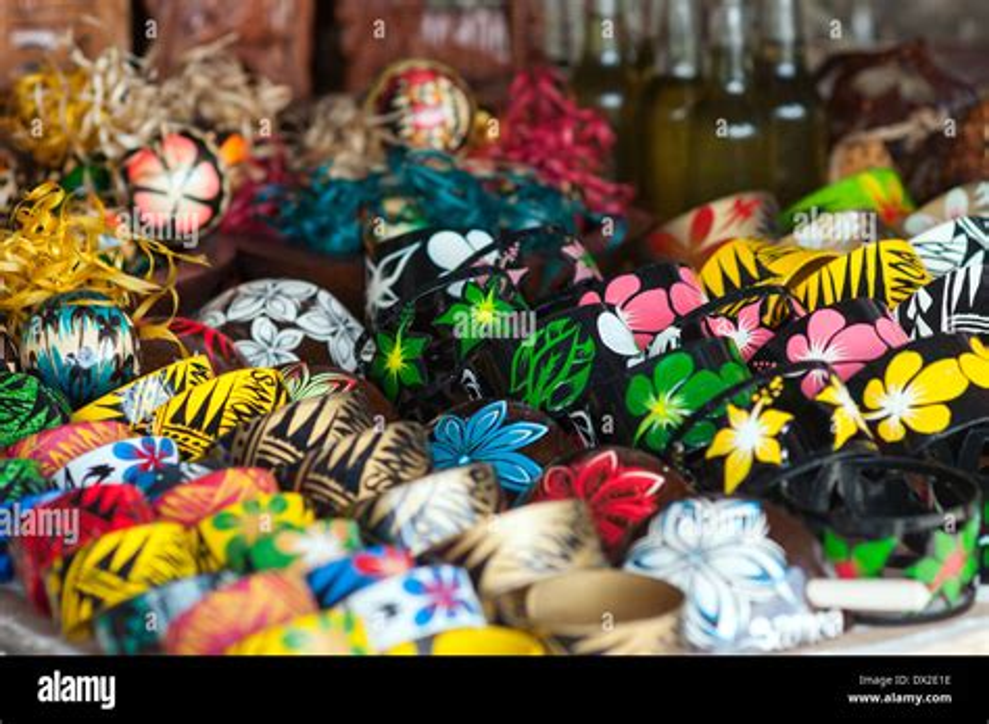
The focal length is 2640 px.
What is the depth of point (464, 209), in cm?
147.7
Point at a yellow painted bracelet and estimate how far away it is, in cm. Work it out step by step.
Pixel: (599, 614)
Edges: (499, 606), (679, 618)
Apparent span = √((679 − 499)² + (618 − 606)²) = 180 px
Real span ≈ 6.8 cm
Distance = focal length × real span ÷ apparent span = 2640 × 6.8 ÷ 180 = 99.7 cm
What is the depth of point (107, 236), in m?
1.35
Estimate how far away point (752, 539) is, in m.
1.02
